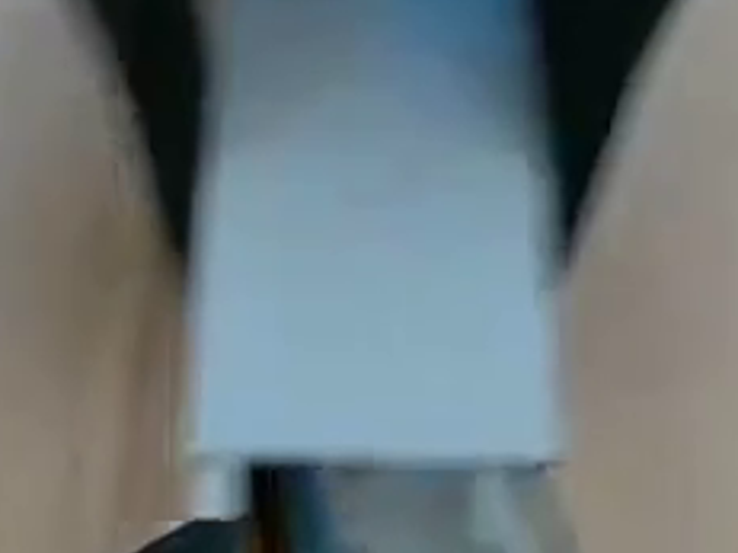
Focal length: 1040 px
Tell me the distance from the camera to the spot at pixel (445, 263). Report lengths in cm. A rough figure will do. 15 cm
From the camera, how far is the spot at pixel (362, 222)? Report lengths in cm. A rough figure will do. 15 cm
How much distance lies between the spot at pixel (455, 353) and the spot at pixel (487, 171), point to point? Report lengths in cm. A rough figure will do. 3 cm
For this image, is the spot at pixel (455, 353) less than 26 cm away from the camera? yes
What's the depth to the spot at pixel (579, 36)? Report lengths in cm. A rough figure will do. 15 cm
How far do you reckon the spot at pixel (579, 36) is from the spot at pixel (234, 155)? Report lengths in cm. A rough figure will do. 5 cm
